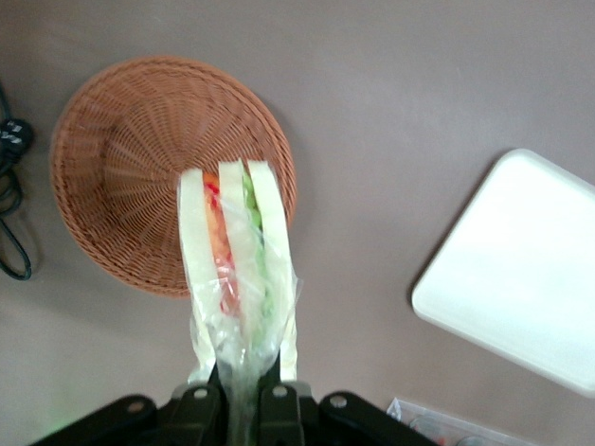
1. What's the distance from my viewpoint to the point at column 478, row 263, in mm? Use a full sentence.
The estimated depth of the point at column 478, row 263 from the camera is 526 mm.
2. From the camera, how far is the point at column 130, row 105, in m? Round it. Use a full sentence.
The point at column 130, row 105 lies at roughly 0.45 m from the camera.
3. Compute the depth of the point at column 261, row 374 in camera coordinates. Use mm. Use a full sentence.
The range from the camera to the point at column 261, row 374 is 125 mm.
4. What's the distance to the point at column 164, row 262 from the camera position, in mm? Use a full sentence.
The point at column 164, row 262 is at a depth of 504 mm.
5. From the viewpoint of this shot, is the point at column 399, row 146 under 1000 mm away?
yes
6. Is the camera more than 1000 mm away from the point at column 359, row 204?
no
